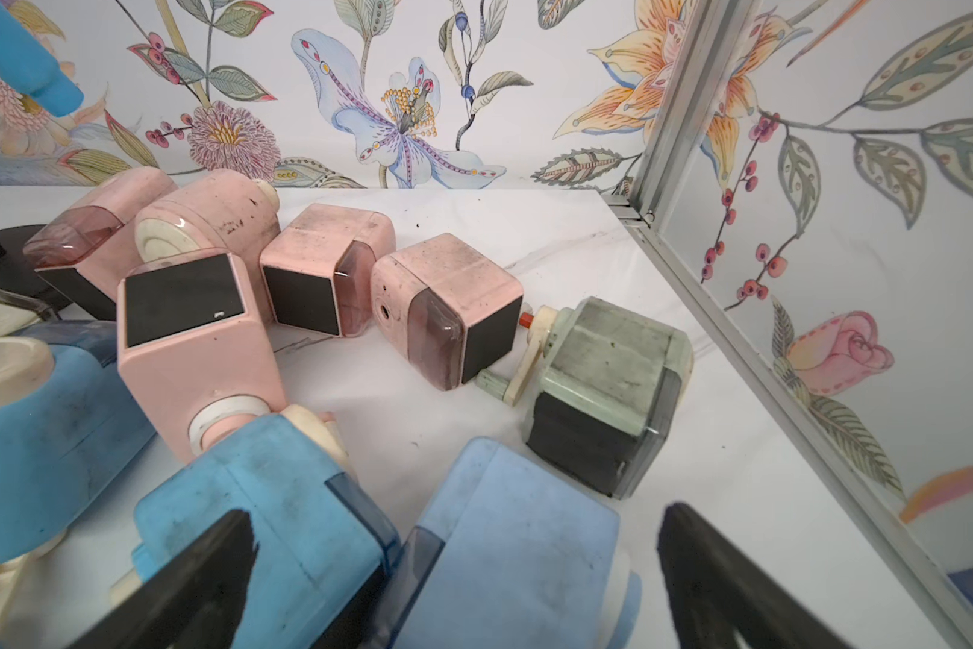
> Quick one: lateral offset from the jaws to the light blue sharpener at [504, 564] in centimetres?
right: 1.7 cm
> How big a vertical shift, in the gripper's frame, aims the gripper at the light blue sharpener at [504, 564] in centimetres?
down: 3.7 cm
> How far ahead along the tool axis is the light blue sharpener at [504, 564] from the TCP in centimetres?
1.9 cm
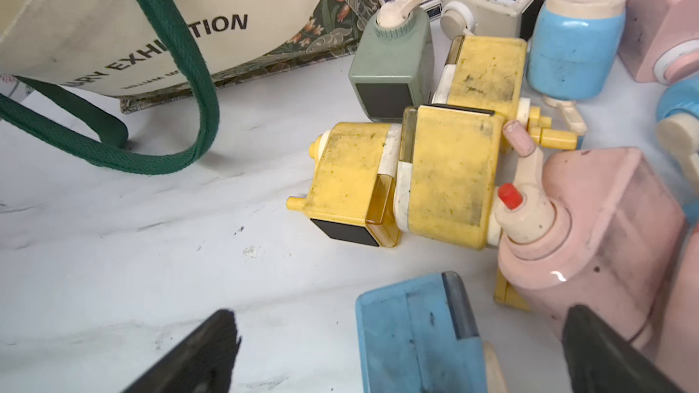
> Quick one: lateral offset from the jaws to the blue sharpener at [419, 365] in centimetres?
right: 1.0 cm
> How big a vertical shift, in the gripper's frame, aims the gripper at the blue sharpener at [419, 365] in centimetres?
down: 6.3 cm
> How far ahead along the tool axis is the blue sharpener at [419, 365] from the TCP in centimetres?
3.0 cm
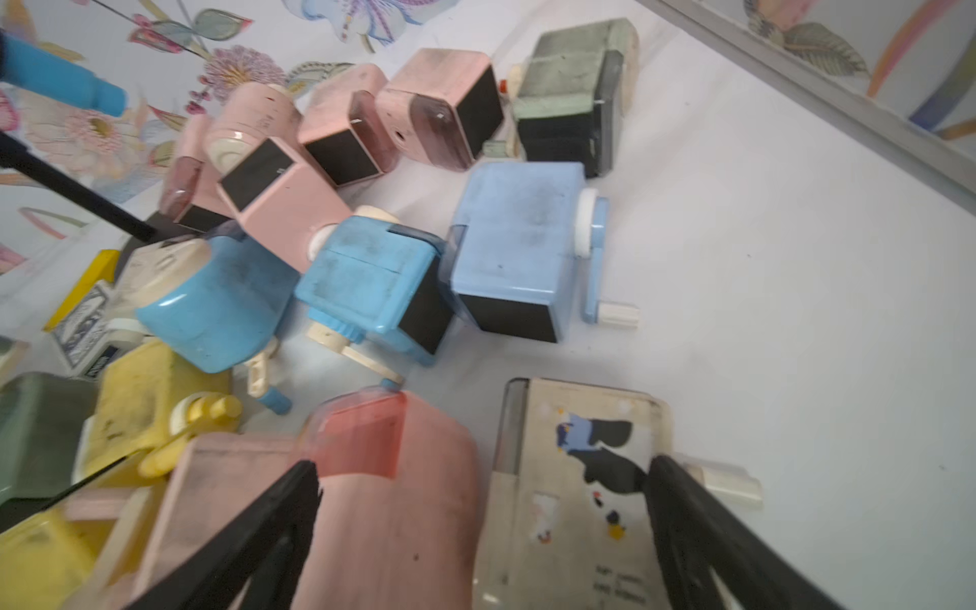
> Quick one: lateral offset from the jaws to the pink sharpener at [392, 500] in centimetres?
left: 2.9 cm
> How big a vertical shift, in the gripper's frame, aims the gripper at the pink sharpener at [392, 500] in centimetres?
down: 2.0 cm
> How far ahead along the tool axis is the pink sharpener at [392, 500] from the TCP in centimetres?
0.9 cm
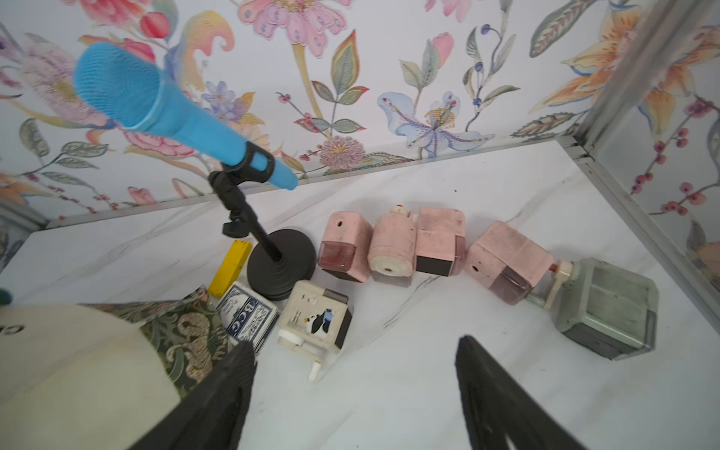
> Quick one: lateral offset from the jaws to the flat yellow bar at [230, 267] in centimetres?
left: 19.7 cm
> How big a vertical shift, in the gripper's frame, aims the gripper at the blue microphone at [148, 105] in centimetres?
up: 7.4 cm
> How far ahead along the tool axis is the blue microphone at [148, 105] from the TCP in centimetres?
12.0 cm
